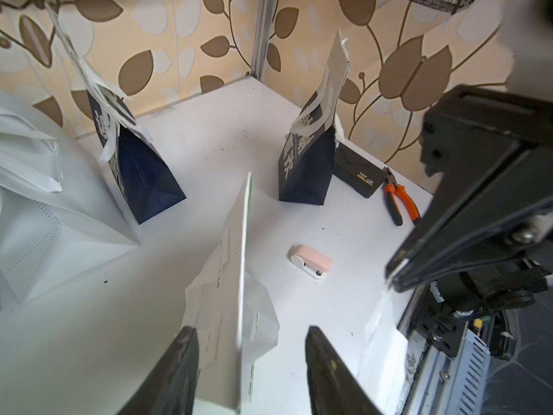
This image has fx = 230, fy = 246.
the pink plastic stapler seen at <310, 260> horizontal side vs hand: right
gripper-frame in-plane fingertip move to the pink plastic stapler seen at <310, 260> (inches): right by 4 / down by 7
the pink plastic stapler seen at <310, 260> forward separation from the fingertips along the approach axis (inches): 10
